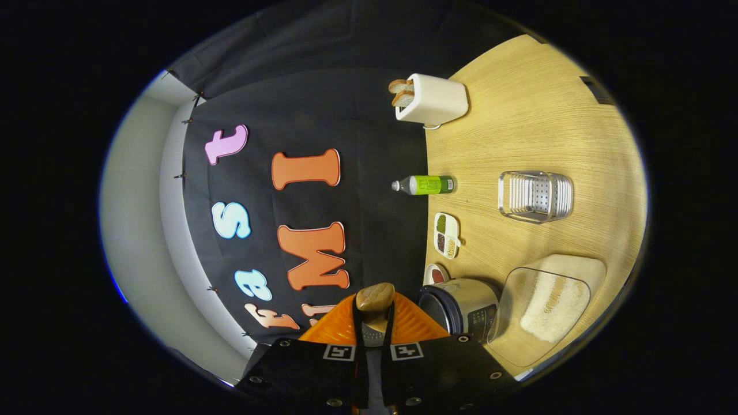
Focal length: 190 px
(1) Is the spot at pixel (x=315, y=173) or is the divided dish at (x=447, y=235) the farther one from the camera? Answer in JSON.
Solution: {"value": "spot at pixel (x=315, y=173)"}
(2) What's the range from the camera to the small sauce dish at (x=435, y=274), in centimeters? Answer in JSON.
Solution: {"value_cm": 68.3}
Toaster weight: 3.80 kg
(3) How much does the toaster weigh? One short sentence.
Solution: The toaster weighs 3.80 kg.
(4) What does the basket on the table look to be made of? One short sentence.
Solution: The basket looks to be made of shiny metal.
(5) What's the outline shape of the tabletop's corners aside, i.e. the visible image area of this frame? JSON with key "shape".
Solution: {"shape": "roughly circular"}
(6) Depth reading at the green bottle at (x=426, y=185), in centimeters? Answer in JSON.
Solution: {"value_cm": 53.1}
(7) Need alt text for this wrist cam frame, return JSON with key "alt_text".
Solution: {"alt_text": "Fisheye view of a gripper facing a table with kitchen items and a dark backdrop with colorful letters"}
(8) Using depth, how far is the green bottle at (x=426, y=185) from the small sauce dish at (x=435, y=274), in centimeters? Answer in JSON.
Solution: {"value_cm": 41.9}
